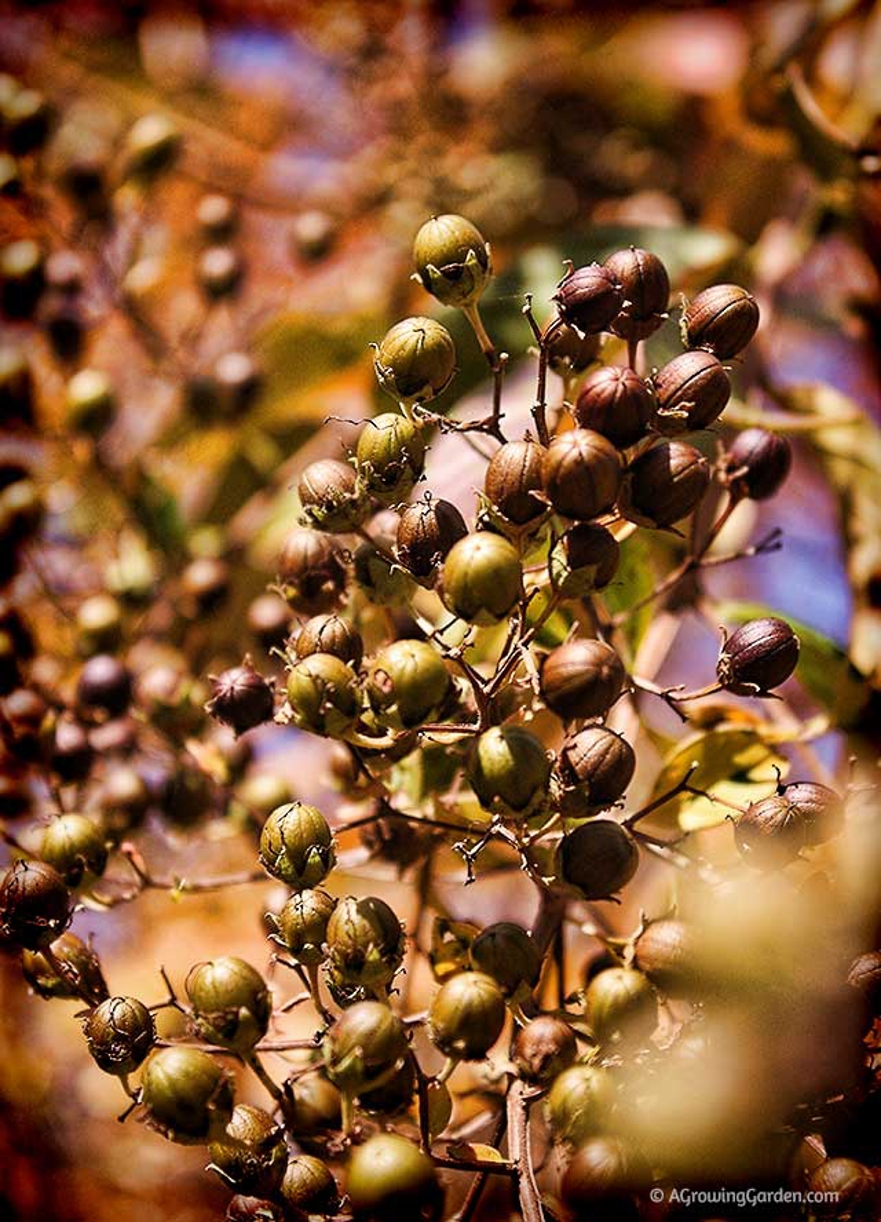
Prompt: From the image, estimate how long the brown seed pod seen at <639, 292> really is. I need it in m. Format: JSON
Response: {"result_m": 0.010}

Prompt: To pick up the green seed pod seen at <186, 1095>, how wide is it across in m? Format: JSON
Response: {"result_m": 0.009}

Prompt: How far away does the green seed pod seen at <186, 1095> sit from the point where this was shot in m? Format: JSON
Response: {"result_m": 0.189}

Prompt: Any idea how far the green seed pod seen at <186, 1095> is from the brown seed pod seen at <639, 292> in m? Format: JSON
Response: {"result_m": 0.102}

